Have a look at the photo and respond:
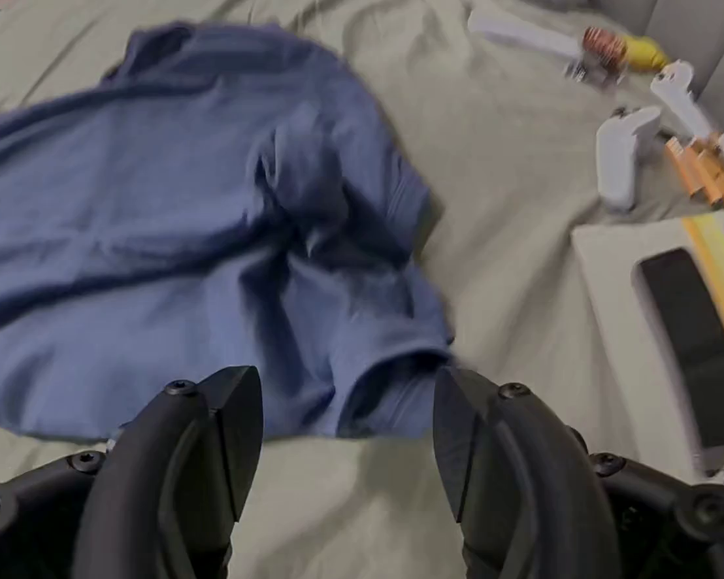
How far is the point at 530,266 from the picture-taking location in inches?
8.58

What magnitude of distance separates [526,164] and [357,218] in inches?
5.97

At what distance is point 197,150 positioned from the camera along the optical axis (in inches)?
9.50

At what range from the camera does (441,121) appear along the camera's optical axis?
0.27 metres

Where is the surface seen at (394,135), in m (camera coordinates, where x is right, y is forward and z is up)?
(0.026, 0.262, 0.115)

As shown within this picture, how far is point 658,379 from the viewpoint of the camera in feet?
0.62

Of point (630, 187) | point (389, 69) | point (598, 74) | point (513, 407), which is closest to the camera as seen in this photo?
point (513, 407)

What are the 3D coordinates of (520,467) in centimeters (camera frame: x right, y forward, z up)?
(3.2, 6.7, -3.7)

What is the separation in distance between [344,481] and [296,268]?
0.360 feet

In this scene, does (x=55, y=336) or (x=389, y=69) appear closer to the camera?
(x=55, y=336)

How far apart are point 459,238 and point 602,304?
0.345 ft

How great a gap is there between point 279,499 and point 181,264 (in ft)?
0.44

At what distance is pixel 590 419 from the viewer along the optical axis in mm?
178

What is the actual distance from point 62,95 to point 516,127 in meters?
0.45

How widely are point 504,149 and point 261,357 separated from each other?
233 millimetres

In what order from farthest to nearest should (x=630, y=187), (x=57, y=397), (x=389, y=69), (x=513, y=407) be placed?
(x=389, y=69)
(x=630, y=187)
(x=57, y=397)
(x=513, y=407)

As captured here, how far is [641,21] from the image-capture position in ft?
1.24

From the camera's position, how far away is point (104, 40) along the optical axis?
0.31 meters

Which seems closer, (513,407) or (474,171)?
(513,407)

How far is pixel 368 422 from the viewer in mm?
166

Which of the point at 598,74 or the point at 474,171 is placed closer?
the point at 474,171

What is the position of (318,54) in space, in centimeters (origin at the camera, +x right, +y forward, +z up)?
(-3.8, 28.3, 20.7)

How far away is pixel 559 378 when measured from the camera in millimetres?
188
